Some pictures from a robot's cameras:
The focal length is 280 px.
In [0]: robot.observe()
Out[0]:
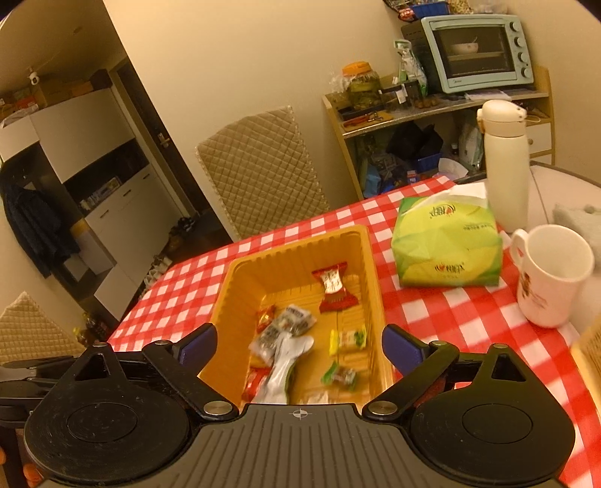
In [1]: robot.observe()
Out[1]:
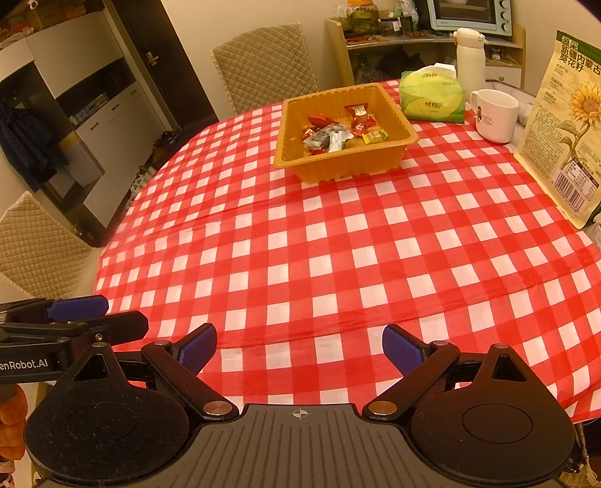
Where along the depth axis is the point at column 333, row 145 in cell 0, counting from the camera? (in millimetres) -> roughly 1157 millimetres
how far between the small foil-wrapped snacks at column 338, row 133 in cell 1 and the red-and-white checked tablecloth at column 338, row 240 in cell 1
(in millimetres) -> roughly 231 millimetres
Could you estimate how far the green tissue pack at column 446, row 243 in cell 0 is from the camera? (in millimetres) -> roughly 274 millimetres
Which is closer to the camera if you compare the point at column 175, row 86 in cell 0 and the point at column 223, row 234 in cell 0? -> the point at column 175, row 86 in cell 0
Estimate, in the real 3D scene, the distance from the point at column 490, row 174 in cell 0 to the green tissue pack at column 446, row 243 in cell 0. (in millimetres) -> roughly 135 millimetres
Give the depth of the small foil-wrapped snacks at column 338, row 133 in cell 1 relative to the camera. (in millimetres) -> roughly 467 millimetres
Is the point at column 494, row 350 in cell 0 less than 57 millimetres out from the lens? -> no
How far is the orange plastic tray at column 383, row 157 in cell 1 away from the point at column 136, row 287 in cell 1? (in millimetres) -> roughly 440 millimetres
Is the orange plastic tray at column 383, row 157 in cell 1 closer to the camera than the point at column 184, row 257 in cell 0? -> yes
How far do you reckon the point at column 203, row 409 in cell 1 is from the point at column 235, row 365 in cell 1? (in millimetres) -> roughly 253 millimetres
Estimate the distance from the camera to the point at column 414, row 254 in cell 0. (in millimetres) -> roughly 296 millimetres
